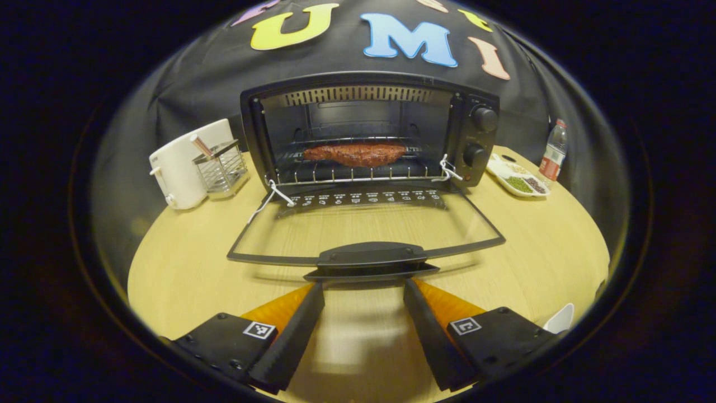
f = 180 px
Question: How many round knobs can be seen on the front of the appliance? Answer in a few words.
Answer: Two knobs

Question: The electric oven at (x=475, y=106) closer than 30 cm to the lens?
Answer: yes

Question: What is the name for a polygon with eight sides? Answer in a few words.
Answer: An octagon

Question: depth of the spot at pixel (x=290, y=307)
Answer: approx. 9.7 cm

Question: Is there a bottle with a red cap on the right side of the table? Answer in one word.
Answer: Yes

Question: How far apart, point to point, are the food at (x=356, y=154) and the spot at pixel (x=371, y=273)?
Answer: approx. 18.2 cm

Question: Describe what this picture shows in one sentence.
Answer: A two-fingered gripper faces an open black toaster oven with a reddish-brown piece of food inside, on a light wooden table with a white appliance, a metal rack, a tray and a bottle around it.

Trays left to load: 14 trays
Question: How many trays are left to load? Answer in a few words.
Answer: 14 trays

